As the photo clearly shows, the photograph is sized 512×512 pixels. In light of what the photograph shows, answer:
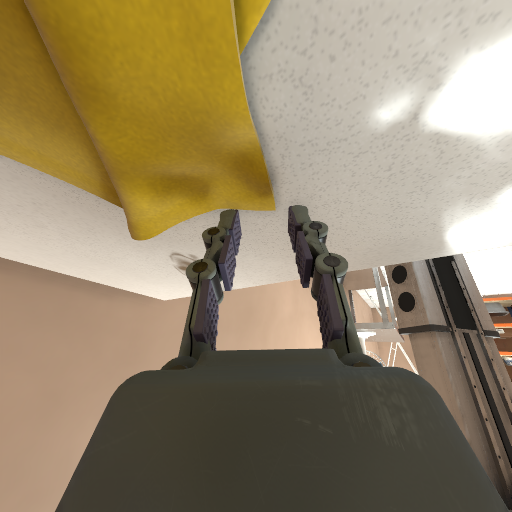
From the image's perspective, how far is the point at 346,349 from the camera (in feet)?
0.230

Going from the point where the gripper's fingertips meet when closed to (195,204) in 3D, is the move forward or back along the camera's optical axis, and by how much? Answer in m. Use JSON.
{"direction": "forward", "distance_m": 0.027}

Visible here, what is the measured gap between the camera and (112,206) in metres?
0.196

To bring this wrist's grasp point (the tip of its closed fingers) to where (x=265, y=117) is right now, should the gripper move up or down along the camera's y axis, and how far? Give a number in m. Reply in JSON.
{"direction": "up", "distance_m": 0.062}

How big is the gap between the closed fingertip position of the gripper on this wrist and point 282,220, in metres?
0.064

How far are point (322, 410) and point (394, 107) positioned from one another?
138mm

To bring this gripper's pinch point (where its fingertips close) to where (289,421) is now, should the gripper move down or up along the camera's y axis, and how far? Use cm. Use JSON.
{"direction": "down", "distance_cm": 4.8}

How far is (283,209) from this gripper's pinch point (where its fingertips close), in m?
0.054

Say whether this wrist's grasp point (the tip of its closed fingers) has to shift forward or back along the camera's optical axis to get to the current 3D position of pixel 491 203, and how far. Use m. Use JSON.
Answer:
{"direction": "forward", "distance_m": 0.018}

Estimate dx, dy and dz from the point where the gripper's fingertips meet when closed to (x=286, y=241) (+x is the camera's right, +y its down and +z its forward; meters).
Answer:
(0.029, -0.001, 0.092)

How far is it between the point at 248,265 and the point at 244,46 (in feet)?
0.795

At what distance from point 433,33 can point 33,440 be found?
0.697 meters

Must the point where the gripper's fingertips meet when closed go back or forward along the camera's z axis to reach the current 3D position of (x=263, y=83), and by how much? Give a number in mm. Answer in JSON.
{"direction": "back", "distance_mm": 40}

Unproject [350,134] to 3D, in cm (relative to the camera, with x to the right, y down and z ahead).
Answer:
(5.5, -7.1, 11.8)

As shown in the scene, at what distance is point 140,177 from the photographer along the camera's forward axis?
0.128 metres

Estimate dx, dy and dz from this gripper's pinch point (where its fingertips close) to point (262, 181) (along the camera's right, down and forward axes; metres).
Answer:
(-0.001, -0.039, 0.007)

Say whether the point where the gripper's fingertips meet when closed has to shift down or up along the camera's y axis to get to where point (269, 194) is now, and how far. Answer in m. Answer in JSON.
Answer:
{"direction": "up", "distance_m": 0.033}

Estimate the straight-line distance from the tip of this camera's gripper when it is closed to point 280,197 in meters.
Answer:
0.047

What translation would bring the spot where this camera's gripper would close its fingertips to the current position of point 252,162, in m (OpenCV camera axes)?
(-0.008, -0.047, -0.006)

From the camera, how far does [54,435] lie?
386mm
